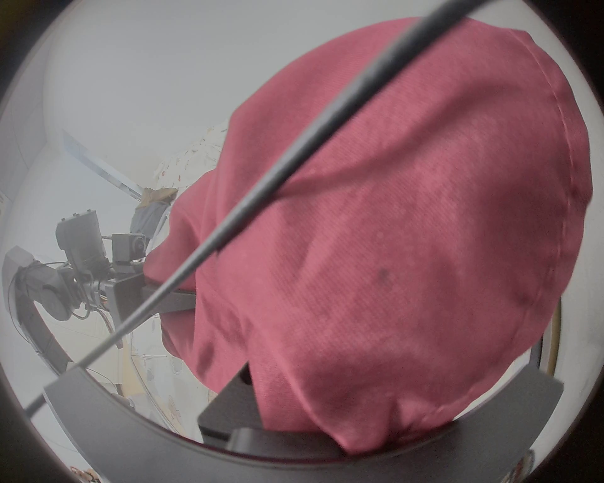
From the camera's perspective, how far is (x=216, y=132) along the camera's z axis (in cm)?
79.7

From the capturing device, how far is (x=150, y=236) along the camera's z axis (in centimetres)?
71.7

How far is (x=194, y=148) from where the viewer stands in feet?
2.785

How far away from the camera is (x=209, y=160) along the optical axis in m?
0.568

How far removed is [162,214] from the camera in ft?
2.360

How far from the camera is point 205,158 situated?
0.573 meters

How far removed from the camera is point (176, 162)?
966 mm

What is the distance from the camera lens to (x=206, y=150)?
1.809ft

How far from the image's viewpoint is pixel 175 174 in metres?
0.943
